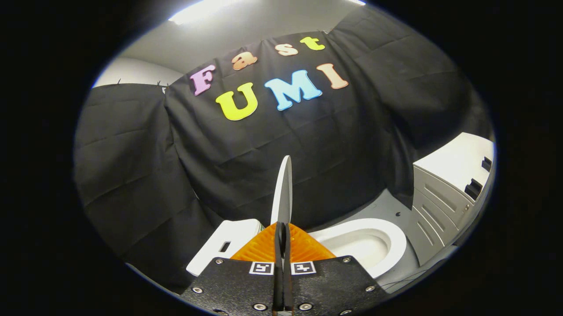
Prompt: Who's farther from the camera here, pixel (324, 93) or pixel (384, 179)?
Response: pixel (384, 179)

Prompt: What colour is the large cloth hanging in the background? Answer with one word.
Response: Black

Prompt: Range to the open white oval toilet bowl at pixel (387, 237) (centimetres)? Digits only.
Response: 32.0

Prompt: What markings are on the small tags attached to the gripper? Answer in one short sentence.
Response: The tags have black-and-white square marker patterns on them.

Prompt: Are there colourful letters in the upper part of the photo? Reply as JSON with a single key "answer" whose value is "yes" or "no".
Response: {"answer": "yes"}

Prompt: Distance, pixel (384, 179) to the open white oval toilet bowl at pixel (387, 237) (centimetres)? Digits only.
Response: 94.5

